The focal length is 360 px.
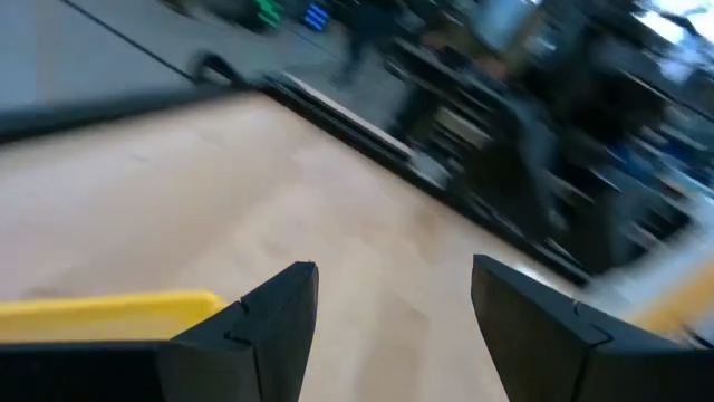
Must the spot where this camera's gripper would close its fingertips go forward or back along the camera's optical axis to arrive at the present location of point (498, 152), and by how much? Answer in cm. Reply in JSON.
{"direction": "forward", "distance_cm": 11.8}

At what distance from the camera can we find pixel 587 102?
0.242 m

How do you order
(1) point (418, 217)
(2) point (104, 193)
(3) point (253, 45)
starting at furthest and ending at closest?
(3) point (253, 45) → (1) point (418, 217) → (2) point (104, 193)

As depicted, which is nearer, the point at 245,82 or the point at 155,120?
the point at 155,120

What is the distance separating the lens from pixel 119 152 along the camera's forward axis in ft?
1.024

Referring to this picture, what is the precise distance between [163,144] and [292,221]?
14.7 centimetres

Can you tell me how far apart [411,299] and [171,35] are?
3.317 m

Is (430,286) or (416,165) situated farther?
(416,165)

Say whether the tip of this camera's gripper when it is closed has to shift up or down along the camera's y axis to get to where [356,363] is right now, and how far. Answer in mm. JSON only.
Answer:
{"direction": "down", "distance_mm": 95}

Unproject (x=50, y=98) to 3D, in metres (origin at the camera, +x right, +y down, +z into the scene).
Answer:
(-1.421, -0.486, 1.644)

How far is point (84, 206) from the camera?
0.824ft

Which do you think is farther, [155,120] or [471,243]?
[471,243]

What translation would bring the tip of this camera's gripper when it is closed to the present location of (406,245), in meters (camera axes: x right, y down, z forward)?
(0.045, 0.029, 0.316)

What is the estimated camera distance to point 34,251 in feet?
0.689

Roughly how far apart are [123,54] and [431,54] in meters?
2.186

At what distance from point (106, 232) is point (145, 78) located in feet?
7.871

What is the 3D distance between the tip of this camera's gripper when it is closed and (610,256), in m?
0.158

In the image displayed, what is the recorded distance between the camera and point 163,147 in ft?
1.136

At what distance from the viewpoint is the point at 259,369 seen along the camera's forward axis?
0.062m

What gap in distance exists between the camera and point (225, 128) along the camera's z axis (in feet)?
1.431

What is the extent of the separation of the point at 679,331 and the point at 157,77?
8.760ft

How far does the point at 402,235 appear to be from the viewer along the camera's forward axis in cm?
44.1

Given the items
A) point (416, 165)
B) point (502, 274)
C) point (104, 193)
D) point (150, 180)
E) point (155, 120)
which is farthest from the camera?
point (416, 165)

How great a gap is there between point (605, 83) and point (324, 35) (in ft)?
18.508

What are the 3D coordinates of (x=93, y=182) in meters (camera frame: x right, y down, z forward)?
(-0.203, -0.017, 0.272)

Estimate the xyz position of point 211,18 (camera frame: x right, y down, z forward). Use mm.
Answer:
(-1570, -1966, 3790)

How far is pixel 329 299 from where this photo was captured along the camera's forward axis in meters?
0.296
